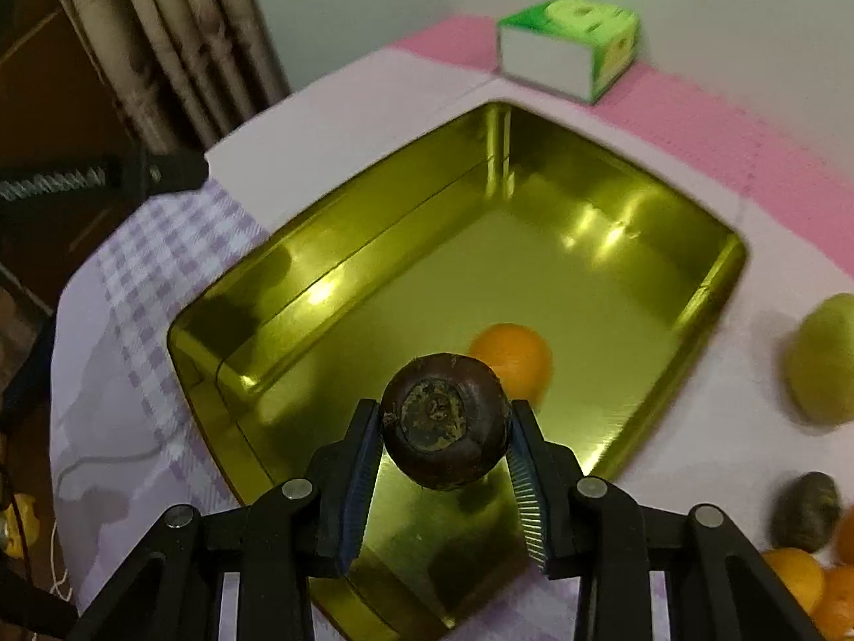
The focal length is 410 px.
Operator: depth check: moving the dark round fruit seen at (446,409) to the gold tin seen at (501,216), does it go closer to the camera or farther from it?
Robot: farther
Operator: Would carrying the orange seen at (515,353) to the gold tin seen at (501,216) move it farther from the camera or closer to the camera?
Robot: farther
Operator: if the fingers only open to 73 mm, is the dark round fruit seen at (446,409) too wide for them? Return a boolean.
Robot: False
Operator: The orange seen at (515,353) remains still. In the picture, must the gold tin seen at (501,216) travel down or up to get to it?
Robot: down
